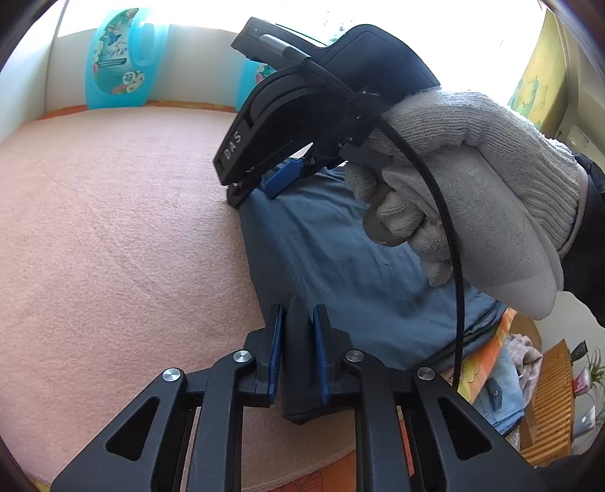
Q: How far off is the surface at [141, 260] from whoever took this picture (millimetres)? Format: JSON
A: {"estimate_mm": 123}
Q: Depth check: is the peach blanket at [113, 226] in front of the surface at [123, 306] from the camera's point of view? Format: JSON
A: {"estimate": false}
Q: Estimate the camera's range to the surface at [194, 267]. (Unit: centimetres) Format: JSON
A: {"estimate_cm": 13.8}
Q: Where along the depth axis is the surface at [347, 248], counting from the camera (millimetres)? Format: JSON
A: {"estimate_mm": 180}
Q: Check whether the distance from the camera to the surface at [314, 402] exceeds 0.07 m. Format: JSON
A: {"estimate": true}
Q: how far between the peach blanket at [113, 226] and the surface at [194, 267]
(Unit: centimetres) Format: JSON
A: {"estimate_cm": 7.1}
